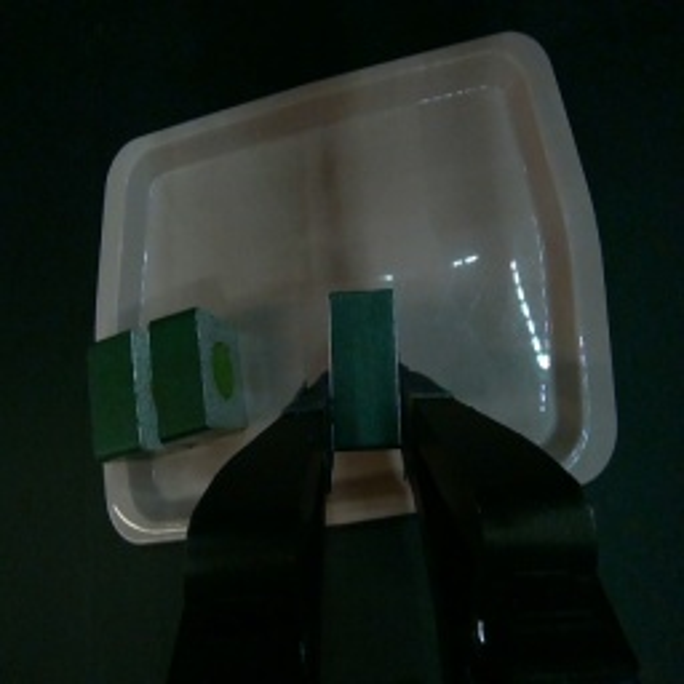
Is the separation between the surface at column 86, row 591 and the camera under 32 centimeters?
Yes.
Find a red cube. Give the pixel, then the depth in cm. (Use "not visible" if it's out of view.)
not visible
